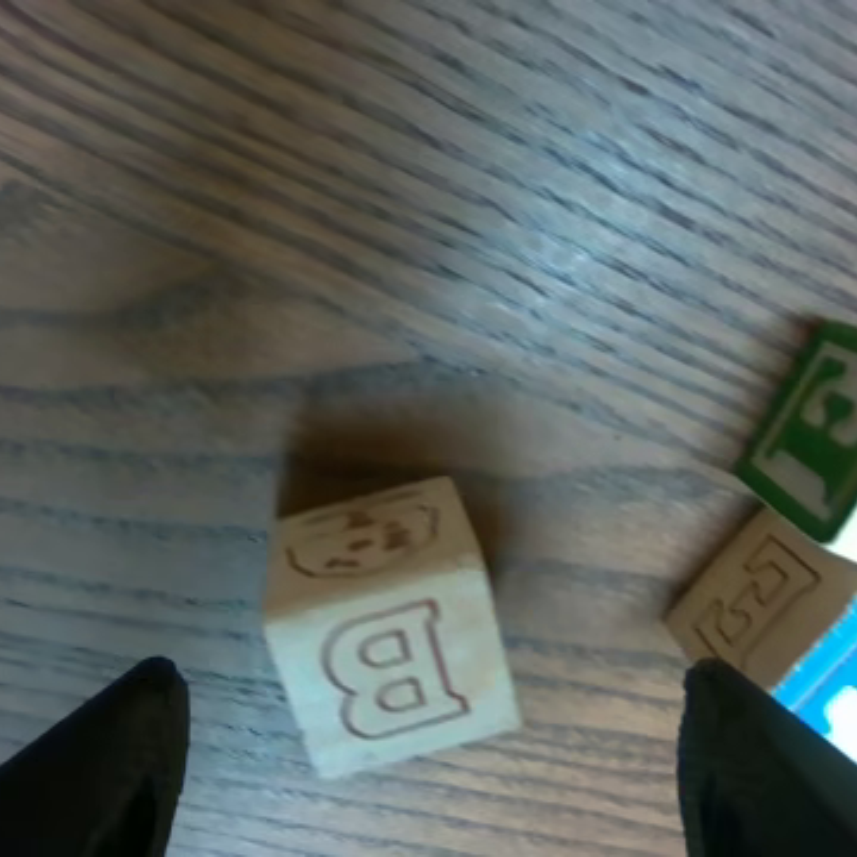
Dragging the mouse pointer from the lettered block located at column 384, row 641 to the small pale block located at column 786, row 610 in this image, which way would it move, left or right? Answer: right
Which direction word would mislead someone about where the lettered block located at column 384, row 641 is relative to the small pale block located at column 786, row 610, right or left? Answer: right
